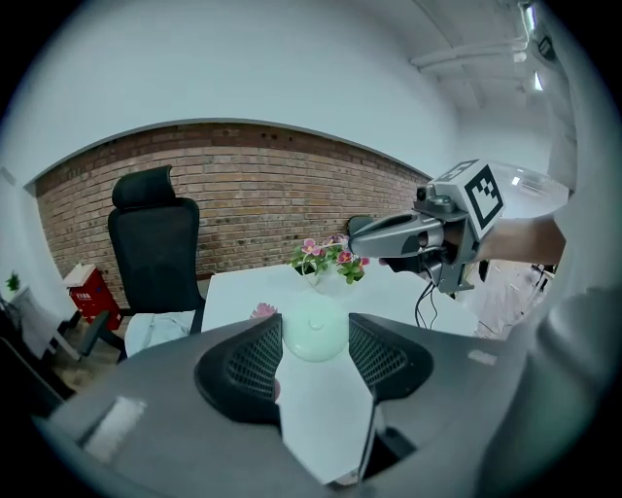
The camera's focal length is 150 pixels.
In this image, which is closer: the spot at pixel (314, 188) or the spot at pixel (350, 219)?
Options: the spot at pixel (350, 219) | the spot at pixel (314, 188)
the spot at pixel (314, 188)

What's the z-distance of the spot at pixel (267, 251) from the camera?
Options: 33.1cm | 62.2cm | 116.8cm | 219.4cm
116.8cm

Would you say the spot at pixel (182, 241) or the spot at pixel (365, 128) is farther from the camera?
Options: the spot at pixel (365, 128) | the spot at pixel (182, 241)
the spot at pixel (365, 128)

